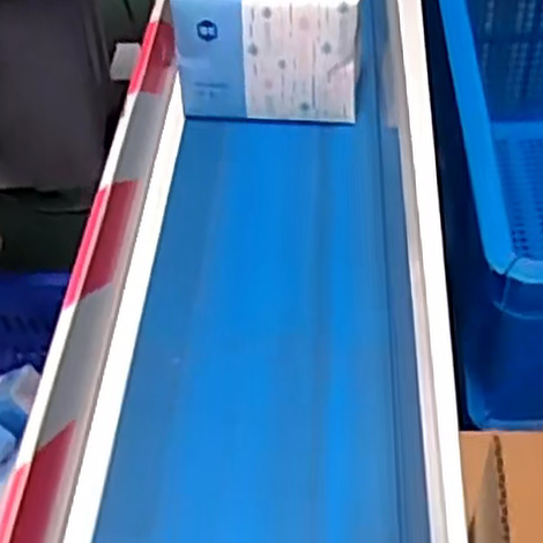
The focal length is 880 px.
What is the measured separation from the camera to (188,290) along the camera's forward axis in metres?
0.66

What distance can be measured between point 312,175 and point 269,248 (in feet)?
0.21

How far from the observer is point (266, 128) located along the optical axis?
60.3cm

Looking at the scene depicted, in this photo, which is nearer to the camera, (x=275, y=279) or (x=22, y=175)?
(x=275, y=279)

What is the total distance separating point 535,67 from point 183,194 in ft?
2.74

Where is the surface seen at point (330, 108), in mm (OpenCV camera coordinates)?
(40, -108, 587)

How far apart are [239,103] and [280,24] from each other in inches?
2.40

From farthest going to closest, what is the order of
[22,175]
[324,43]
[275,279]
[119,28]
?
[119,28], [22,175], [275,279], [324,43]

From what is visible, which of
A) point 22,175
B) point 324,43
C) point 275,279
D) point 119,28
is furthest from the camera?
point 119,28

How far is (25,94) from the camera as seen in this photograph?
5.153 feet

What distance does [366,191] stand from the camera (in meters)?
0.63

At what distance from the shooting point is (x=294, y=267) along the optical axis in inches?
25.28

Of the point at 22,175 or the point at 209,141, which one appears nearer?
the point at 209,141

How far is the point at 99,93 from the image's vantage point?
5.945 ft

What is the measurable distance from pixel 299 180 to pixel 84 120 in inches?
47.46

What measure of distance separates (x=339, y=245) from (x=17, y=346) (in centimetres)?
74.8

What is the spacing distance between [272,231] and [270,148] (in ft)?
0.21

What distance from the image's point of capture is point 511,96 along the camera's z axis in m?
1.31

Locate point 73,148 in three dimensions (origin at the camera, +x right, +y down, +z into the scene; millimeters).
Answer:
(-381, -236, 1735)

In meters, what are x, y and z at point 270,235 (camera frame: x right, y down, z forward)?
(0.000, -0.026, 0.641)

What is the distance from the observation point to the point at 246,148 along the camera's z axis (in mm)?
614

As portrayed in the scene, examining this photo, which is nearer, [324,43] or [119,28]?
[324,43]

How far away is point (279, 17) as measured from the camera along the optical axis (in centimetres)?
55.4
